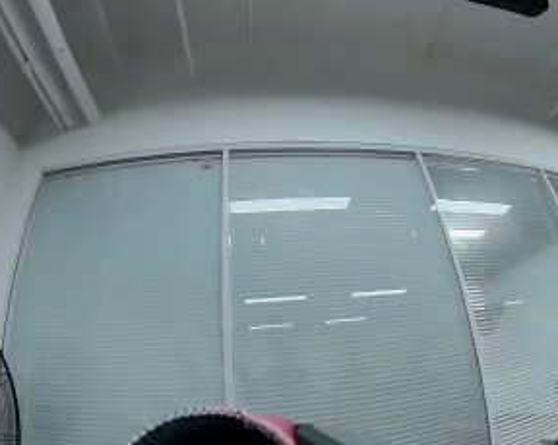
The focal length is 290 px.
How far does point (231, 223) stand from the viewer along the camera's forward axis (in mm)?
1324

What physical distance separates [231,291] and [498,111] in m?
2.551

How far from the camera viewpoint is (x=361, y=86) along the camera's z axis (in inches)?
78.32

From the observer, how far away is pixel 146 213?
133.6 cm

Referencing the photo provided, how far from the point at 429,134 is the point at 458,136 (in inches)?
9.82

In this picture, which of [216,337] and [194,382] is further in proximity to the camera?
[216,337]

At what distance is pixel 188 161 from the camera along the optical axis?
1.521 m

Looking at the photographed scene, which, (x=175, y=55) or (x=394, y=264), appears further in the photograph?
(x=175, y=55)

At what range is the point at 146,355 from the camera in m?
0.990

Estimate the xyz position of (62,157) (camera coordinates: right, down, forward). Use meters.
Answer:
(-1.229, -0.424, 1.503)

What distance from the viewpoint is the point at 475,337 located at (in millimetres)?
1090

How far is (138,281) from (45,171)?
3.159ft

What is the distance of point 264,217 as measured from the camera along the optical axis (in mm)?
1353

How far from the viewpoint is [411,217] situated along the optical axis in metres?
1.417

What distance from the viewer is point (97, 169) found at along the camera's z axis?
1478 mm

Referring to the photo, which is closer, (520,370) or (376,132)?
(520,370)

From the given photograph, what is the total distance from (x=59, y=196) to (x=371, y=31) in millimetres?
2428

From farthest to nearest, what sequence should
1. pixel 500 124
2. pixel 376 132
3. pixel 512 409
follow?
pixel 500 124 → pixel 376 132 → pixel 512 409

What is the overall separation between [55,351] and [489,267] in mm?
2071

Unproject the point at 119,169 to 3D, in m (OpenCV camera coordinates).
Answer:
(-0.841, -0.308, 1.479)

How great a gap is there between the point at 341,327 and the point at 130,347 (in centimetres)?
85.1

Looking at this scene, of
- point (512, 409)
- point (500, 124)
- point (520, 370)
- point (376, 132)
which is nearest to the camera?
point (512, 409)

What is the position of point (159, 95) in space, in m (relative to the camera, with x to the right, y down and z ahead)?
(-0.746, -0.829, 1.798)
